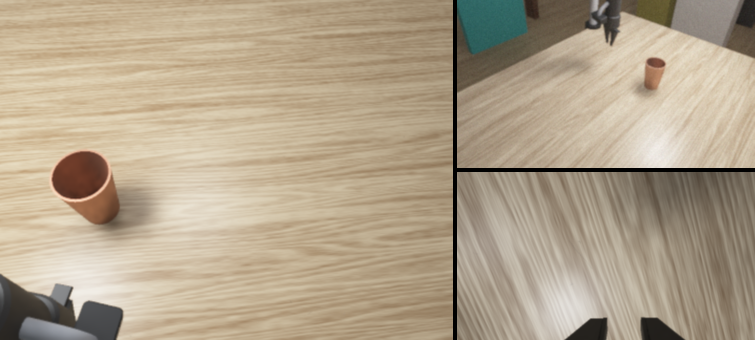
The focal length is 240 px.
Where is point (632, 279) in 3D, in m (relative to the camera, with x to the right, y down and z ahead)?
(0.026, 0.023, 0.230)

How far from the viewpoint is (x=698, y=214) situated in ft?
0.715

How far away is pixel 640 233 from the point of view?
223 millimetres

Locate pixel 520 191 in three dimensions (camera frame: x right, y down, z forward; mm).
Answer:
(-74, -56, 220)

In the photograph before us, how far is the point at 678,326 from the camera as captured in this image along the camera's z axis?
0.775ft

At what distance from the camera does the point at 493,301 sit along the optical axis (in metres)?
0.237

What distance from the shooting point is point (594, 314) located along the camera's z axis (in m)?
0.236

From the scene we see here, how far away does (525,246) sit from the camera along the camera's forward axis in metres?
0.228

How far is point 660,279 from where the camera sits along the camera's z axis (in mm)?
229

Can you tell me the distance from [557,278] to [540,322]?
0.048 metres

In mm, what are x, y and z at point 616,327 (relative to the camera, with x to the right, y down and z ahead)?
(11, 73, 238)

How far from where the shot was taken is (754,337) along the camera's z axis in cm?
23.6

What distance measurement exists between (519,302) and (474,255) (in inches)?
2.27

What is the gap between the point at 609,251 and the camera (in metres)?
0.226
